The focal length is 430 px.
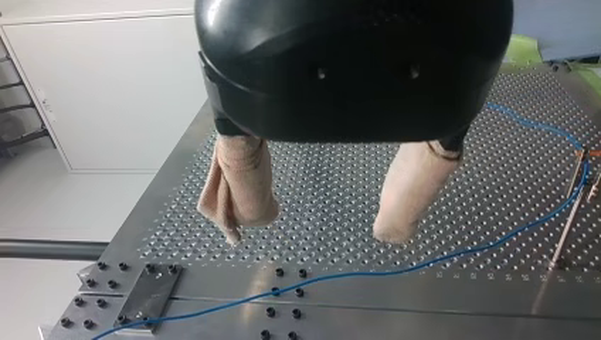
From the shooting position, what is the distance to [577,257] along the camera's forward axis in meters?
0.533

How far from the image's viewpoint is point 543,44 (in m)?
1.038

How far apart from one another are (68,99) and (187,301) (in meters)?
1.556

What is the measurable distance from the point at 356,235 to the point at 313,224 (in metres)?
0.065

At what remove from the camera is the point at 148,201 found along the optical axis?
0.692 metres

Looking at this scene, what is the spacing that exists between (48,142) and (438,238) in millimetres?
2274

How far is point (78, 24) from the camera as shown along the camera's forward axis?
154.1 cm

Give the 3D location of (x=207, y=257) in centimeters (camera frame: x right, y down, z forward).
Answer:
(-13.2, 10.0, 58.1)

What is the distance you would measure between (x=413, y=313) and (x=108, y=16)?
1.507 meters

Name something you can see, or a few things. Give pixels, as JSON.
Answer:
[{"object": "thin blue cable", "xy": [396, 272]}]

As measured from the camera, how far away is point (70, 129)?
6.070 ft

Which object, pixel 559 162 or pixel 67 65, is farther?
pixel 67 65

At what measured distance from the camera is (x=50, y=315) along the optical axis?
1.391m

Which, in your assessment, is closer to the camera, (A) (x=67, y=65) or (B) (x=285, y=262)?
(B) (x=285, y=262)

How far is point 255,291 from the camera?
1.730ft

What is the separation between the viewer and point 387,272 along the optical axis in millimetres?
533

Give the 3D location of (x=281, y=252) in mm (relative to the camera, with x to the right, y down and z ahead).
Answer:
(-32, 93, 577)

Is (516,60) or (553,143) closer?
(553,143)
